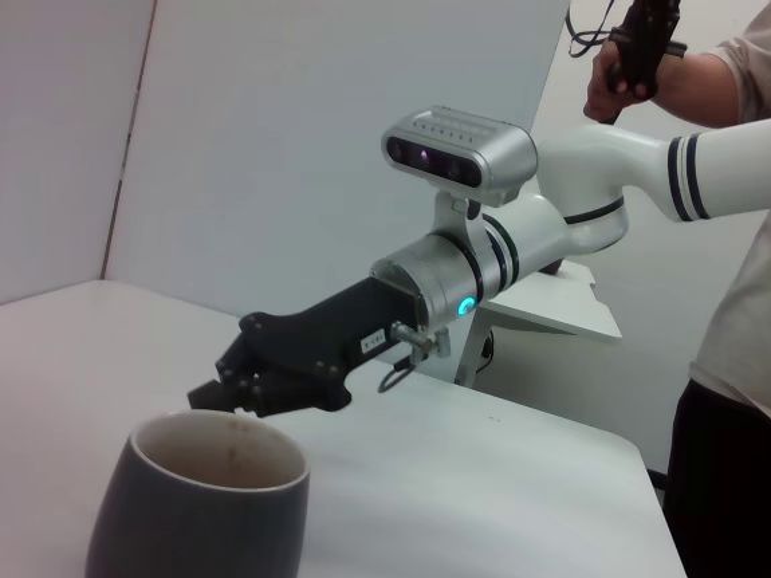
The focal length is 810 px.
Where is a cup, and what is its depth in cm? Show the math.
Position in the image: (197, 537)
Endpoints: (97, 520), (301, 542)
Size in the image = √((301 - 97)² + (542 - 520)²) = 205 px
Actual size ≈ 8.7 cm
Distance = focal length · actual size / size in the image = 810 · 8.7 / 205 = 34.4 cm
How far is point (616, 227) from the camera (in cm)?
56.6
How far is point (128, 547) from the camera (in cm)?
33.5
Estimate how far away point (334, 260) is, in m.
0.848
